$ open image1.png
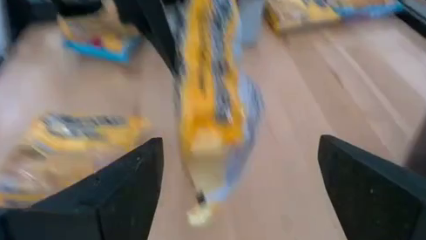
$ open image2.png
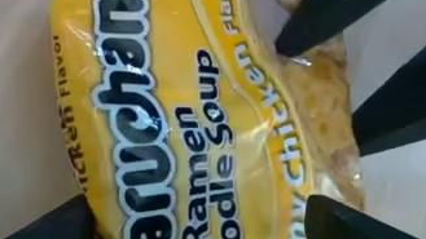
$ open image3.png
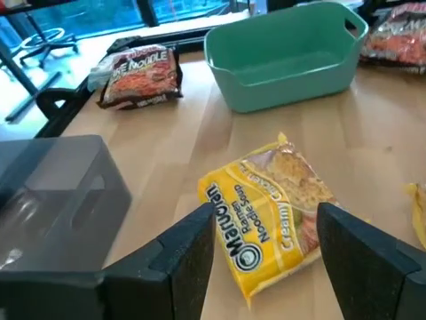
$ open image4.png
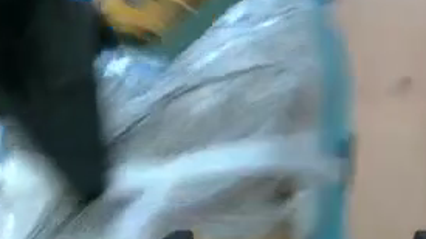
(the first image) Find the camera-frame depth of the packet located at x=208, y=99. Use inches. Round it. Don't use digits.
five inches
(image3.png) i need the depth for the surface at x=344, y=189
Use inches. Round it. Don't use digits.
eleven inches
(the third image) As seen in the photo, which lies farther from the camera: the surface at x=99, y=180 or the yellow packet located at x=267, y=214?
the surface at x=99, y=180
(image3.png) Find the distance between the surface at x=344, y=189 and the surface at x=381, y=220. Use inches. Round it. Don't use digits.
two inches
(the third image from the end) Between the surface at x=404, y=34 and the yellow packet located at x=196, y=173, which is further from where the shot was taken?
the surface at x=404, y=34
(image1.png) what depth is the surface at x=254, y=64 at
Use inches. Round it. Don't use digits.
seventeen inches
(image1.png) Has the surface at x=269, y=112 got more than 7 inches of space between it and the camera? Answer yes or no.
yes
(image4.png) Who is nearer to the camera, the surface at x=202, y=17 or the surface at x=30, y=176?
the surface at x=30, y=176
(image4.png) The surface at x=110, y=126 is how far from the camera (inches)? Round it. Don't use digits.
seven inches
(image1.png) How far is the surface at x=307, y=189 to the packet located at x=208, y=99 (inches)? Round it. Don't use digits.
eight inches
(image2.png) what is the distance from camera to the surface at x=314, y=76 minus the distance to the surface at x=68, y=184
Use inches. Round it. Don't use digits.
one inch
